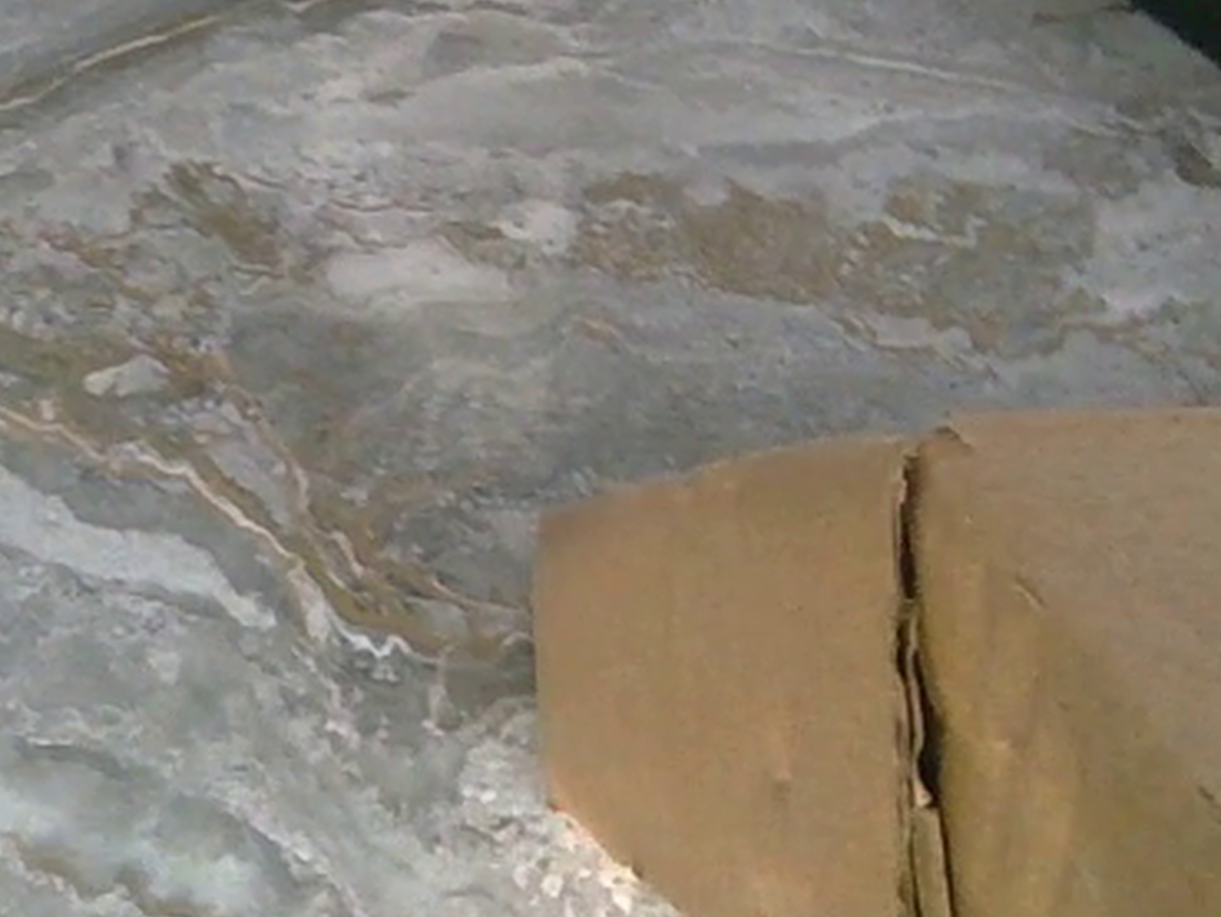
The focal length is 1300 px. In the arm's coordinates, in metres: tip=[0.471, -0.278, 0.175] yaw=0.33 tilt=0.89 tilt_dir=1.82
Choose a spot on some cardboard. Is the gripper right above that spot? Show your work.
Cardboard: at (1050, 739)
Where the gripper would land: (367, 888)
Offset right in the image ≈ 0.036 m
Offset up in the image ≈ 0.003 m
Image right, in the arm's axes = (cos(yaw), sin(yaw)) = (cos(0.33), sin(0.33)) = (0.946, 0.324)
Image up, in the arm's axes = (-sin(yaw), cos(yaw)) = (-0.324, 0.946)
Move = offset right * image right + offset up * image up = 0.036 * (0.946, 0.324) + 0.003 * (-0.324, 0.946) = (0.033, 0.015) m
New position = tip + move = (0.471, -0.278) + (0.033, 0.015) = (0.504, -0.263) m
Length of the move = sqrt(0.033^2 + 0.015^2) = 0.036 m
Lined up (within 0.02 m)? 0.036 >= 0.02, so no
